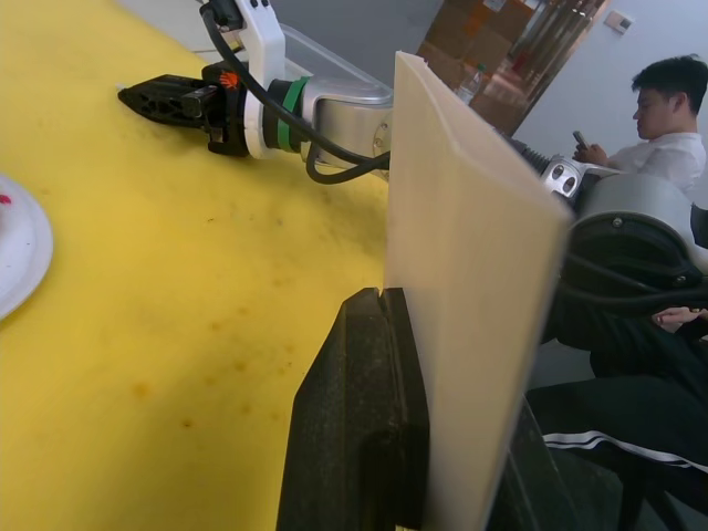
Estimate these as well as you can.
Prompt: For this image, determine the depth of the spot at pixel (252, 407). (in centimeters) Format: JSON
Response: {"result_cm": 18.4}

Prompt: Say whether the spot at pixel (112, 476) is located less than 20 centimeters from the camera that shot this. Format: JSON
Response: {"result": true}

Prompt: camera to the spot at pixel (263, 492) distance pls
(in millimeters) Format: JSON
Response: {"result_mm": 161}

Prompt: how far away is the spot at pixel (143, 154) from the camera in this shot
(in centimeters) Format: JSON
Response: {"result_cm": 27.5}

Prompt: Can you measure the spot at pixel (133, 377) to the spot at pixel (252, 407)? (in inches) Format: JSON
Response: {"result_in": 1.9}

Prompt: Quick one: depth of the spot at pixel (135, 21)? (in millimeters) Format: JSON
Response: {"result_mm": 428}

